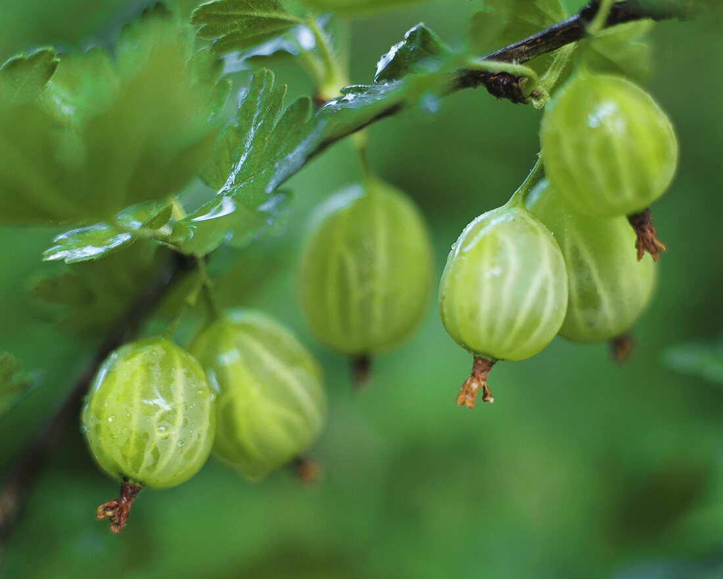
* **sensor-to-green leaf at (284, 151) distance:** 13.0 cm.
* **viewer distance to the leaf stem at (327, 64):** 16.5 cm.
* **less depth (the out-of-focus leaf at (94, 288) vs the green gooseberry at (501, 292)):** The green gooseberry.
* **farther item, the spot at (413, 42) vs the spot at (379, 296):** The spot at (379, 296).
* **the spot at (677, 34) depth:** 13.0 cm.
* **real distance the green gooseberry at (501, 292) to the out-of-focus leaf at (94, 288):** 6.2 cm.
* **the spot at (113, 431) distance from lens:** 12.9 cm.
